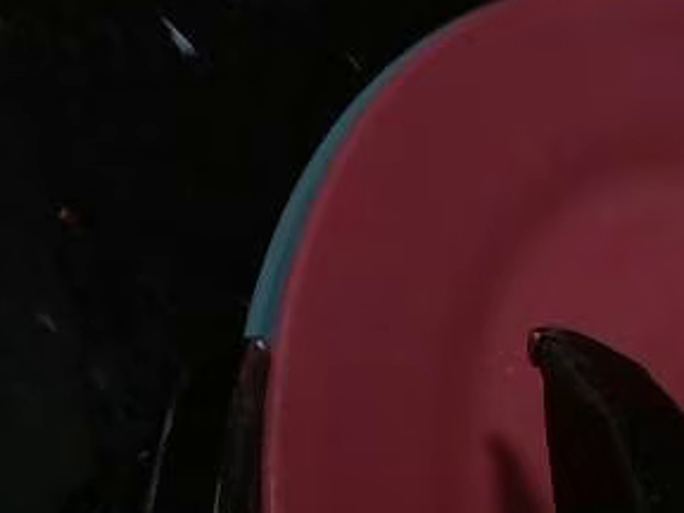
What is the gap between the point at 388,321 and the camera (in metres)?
0.120

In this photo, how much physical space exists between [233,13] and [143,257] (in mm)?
55

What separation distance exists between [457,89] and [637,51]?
4.3cm

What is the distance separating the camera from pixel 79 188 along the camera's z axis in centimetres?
15.0

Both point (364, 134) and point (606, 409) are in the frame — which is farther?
point (364, 134)

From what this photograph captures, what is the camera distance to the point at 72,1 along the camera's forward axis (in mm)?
164

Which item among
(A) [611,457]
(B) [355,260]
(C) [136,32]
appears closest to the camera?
(A) [611,457]

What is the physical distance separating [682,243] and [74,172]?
103 mm

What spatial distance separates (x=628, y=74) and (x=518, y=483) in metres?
0.076

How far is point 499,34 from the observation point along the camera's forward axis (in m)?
0.147

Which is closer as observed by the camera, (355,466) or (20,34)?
(355,466)

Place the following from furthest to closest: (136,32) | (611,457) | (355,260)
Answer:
(136,32), (355,260), (611,457)

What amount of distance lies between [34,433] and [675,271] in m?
0.106

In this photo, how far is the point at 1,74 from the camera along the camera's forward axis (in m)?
0.152

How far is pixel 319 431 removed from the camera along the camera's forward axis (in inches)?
4.18

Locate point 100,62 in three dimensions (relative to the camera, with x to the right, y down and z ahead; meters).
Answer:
(-0.041, -0.033, 0.162)

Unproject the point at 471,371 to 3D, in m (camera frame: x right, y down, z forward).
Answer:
(0.017, 0.015, 0.128)

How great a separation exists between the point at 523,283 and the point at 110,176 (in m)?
0.067

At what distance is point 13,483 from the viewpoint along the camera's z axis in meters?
0.127

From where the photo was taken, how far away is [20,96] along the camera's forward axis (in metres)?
0.152

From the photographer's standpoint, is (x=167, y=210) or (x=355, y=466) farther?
(x=167, y=210)

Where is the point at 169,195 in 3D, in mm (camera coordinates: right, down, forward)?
(-28, -10, 157)

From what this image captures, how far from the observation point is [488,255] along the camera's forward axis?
0.139m
